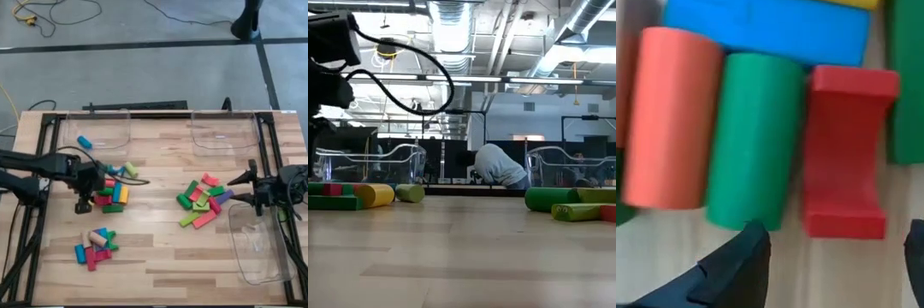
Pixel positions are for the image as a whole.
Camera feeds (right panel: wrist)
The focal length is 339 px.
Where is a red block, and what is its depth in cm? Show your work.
Pixel: (845, 151)
Opposite edges: (840, 237), (856, 68)
Size in pixels = √((856 - 840)² + (237 - 68)²) = 170 px
Actual size ≈ 6.0 cm
Distance = focal length × actual size / size in pixels = 339 × 6.0 / 170 = 12.0 cm
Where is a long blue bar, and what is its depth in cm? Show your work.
Pixel: (770, 26)
Opposite edges: (667, 4), (865, 41)
Size in pixels = √((865 - 667)² + (41 - 4)²) = 201 px
Actual size ≈ 7.3 cm
Distance = focal length × actual size / size in pixels = 339 × 7.3 / 201 = 12.3 cm
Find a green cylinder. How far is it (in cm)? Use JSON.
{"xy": [749, 135], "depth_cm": 11.5}
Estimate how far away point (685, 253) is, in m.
0.144
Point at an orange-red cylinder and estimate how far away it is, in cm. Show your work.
Pixel: (671, 113)
Opposite edges: (659, 209), (685, 31)
Size in pixels = √((685 - 659)² + (209 - 31)²) = 180 px
Actual size ≈ 6.0 cm
Distance = focal length × actual size / size in pixels = 339 × 6.0 / 180 = 11.3 cm
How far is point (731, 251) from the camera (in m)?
0.081
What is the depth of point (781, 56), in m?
0.126
